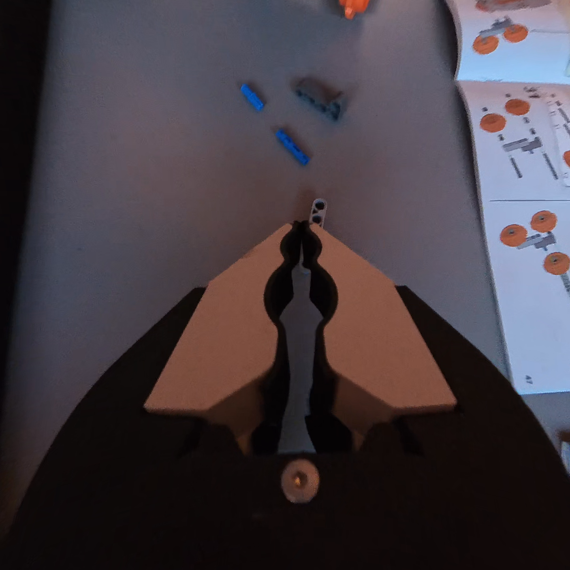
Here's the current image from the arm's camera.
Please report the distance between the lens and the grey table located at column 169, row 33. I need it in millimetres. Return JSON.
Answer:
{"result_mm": 187}
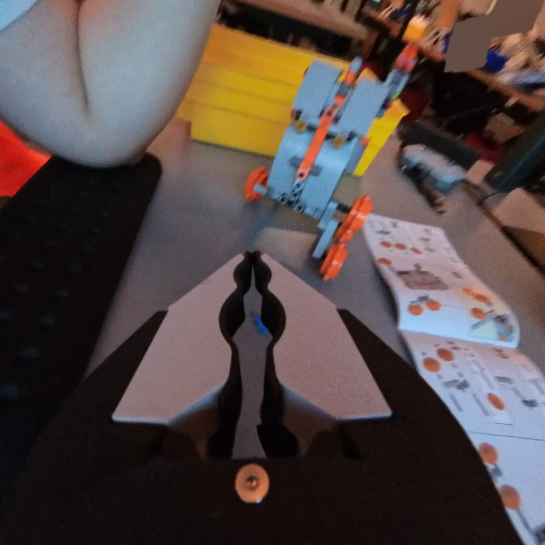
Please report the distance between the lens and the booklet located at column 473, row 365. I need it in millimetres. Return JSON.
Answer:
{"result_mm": 256}
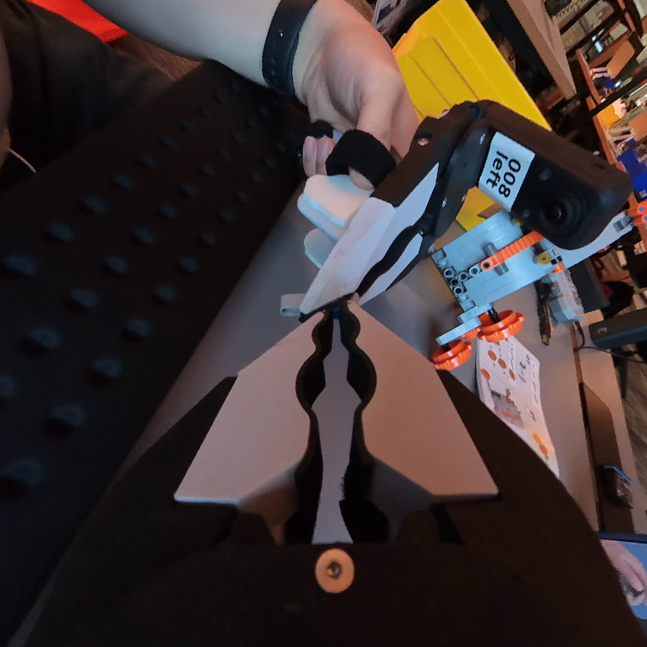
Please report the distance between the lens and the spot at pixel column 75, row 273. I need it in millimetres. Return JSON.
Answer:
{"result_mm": 150}
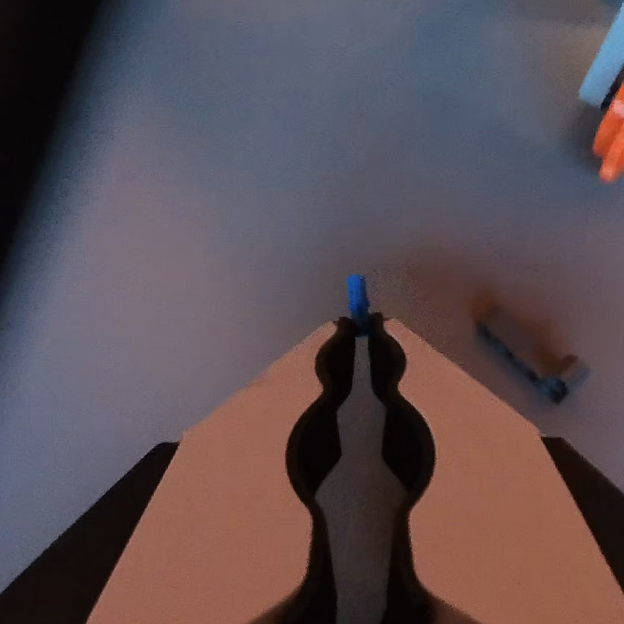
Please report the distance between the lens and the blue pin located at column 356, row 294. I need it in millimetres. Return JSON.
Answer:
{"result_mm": 152}
